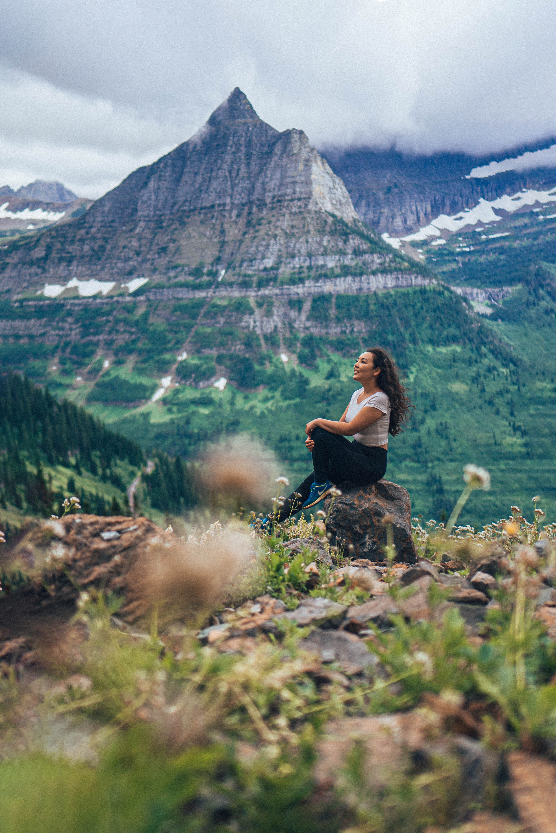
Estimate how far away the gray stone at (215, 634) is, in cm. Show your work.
Endpoints: (197, 636), (230, 626)
Actual size ≈ 32.8 cm
Apparent size = sqrt((230 - 197)^2 + (636 - 626)^2) = 34 px
Focal length ≈ 490 px
Distance = focal length * actual size / apparent size = 490 * 32.8 / 34 = 472.7 cm
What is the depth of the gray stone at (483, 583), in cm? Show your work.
Endpoints: (472, 575), (496, 589)
Actual size ≈ 30.2 cm
Apparent size = sqrt((496 - 472)^2 + (589 - 575)^2) = 28 px
Distance = focal length * actual size / apparent size = 490 * 30.2 / 28 = 528.5 cm
